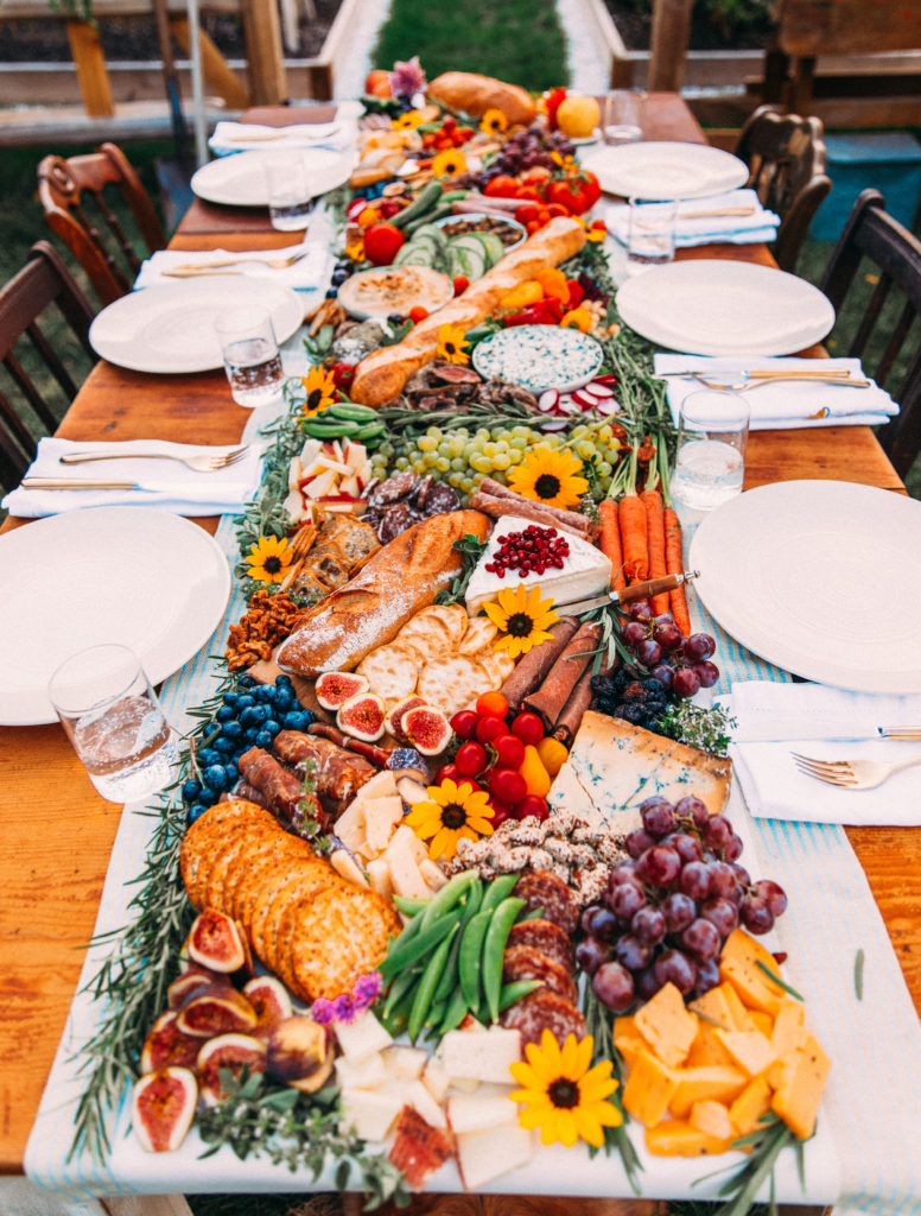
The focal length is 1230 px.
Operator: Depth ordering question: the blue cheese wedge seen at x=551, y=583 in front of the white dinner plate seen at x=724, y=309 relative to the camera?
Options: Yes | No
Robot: Yes
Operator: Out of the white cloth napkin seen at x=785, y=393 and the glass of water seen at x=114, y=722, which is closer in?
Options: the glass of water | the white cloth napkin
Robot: the glass of water
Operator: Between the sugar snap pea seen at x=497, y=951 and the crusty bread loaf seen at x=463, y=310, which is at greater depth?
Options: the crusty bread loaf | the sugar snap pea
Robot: the crusty bread loaf
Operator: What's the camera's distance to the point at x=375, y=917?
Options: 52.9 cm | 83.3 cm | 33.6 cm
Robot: 83.3 cm
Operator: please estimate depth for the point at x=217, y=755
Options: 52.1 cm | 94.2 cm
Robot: 94.2 cm
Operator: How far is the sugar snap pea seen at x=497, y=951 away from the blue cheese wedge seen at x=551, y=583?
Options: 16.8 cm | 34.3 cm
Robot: 34.3 cm
